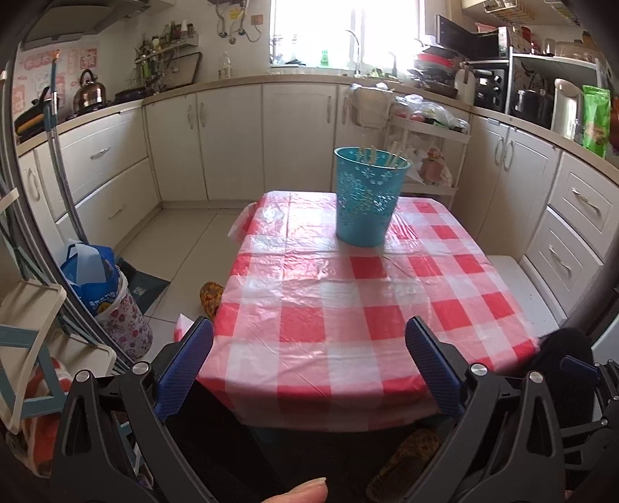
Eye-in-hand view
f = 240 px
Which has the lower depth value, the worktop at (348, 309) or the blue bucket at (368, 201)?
The worktop is in front.

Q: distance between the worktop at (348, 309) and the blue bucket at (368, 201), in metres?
About 0.174 metres.

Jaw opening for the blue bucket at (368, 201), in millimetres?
About 106 millimetres, judging by the image.

